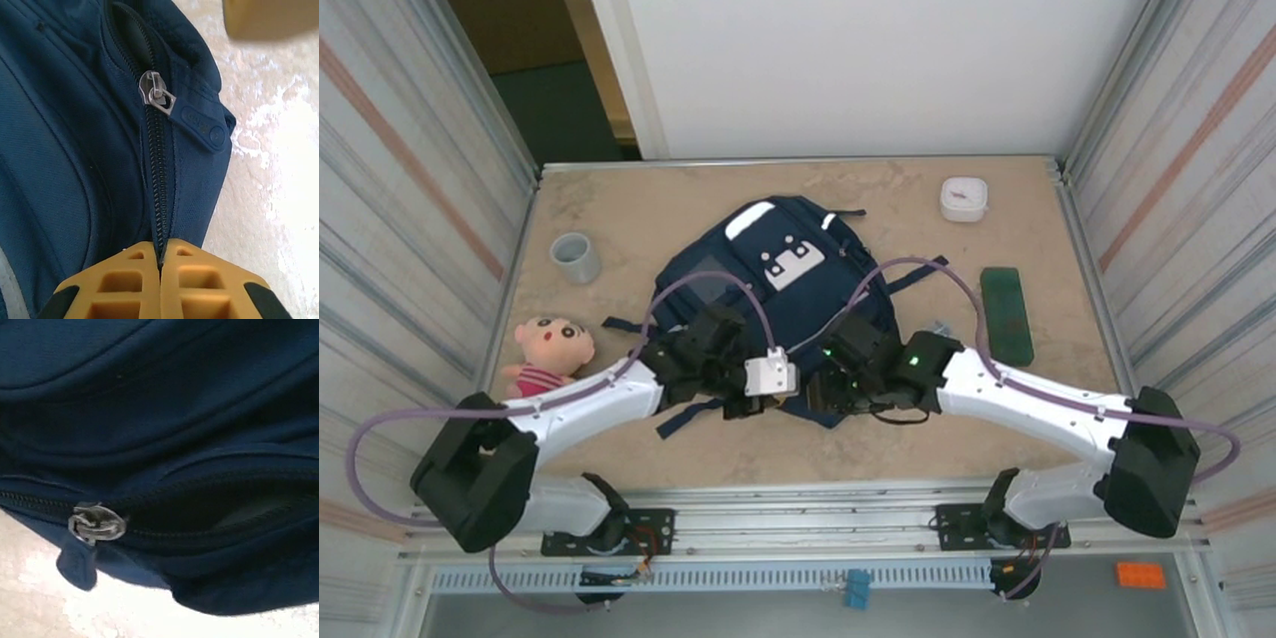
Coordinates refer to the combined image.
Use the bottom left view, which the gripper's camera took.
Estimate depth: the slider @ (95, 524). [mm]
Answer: 116
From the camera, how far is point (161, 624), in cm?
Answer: 20.7
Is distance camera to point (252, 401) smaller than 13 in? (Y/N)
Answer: Y
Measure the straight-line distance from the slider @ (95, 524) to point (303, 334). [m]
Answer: 0.081
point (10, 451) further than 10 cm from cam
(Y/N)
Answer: Y
